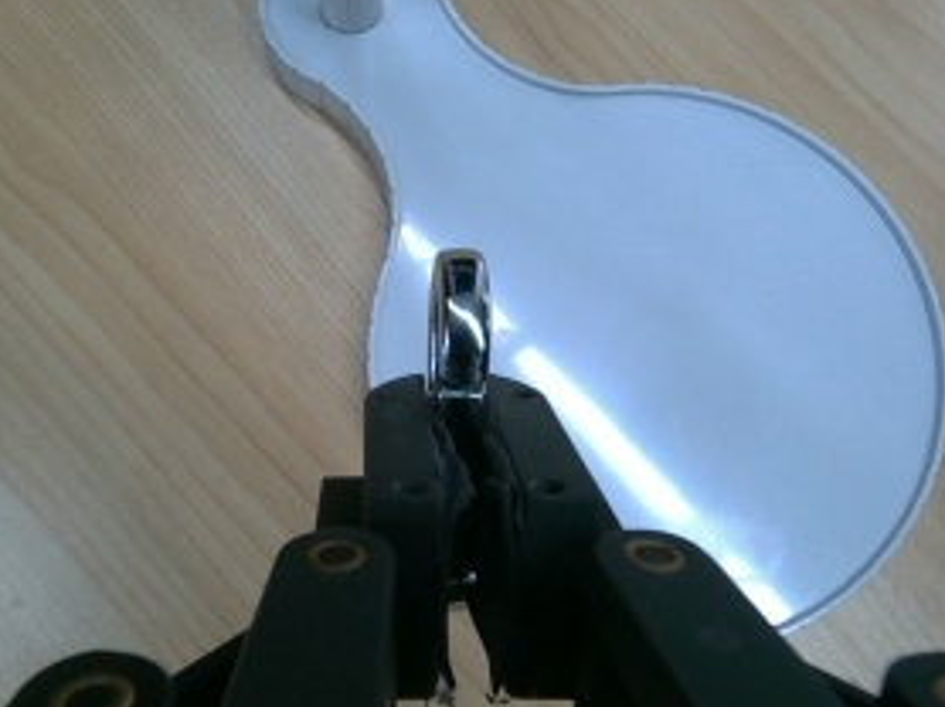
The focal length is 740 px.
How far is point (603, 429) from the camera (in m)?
0.213
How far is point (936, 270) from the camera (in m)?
0.230
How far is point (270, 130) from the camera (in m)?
0.240
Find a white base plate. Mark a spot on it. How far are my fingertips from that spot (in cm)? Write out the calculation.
Where the fingertips would meet: pixel (444, 436), depth ≈ 11.2 cm
White base plate: pixel (718, 317), depth ≈ 21.7 cm
Ahead = object depth - fingertip depth = 21.7 - 11.2 = 10.5 cm
Right of the fingertips ≈ 8.9 cm
Down from the fingertips ≈ -2.9 cm
Distance = √(ahead² + right² + down²) = √(10.5² + 8.9² + (-2.9)²) = 14.1 cm
